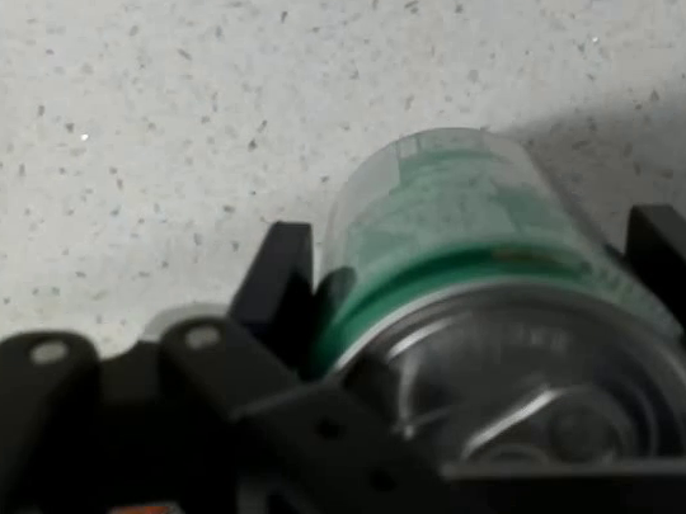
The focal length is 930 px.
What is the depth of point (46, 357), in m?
0.116
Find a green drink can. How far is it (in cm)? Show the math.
Position in the image: (498, 334)
Endpoints: (320, 306), (654, 297)
Size in the image = √((654 - 320)² + (306 - 297)²) = 334 px
Real size ≈ 4.6 cm
Distance from the camera = focal length × real size / size in the image = 930 × 4.6 / 334 = 12.8 cm
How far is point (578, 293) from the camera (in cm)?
12.1
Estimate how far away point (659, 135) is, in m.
0.240
